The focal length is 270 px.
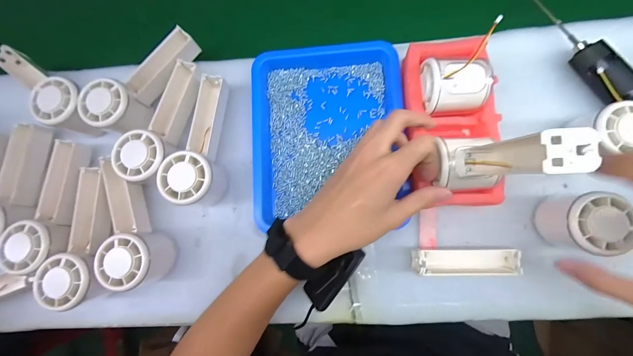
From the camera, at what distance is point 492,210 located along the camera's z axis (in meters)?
0.320

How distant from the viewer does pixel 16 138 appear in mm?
318

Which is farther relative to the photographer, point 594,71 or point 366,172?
point 594,71

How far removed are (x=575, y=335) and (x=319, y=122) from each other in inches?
32.92

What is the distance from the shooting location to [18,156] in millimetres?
315

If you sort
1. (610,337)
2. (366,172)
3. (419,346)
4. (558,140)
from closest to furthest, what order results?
(558,140) < (366,172) < (419,346) < (610,337)

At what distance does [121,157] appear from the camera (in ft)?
0.962

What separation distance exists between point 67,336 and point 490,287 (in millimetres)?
1020

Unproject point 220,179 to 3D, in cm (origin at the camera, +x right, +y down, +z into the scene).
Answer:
(-11.9, 0.1, 33.9)

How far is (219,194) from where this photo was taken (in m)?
0.341

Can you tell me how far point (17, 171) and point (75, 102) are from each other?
108mm

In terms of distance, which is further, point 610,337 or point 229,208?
point 610,337

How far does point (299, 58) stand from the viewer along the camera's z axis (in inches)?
13.70

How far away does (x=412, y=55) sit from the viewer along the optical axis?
1.002ft

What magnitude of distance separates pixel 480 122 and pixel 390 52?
0.128 m

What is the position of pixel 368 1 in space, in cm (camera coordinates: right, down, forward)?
(11.5, -39.1, 60.9)

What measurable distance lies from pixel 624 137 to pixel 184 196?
0.431 m

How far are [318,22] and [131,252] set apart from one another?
547 mm

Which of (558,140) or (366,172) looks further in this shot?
(366,172)

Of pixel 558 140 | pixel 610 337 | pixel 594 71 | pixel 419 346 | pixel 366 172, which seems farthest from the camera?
pixel 610 337

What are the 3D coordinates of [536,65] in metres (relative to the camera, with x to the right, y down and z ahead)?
(0.268, -0.138, 0.334)

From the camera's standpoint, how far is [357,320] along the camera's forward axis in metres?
0.312

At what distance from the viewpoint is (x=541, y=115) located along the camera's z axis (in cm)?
32.7
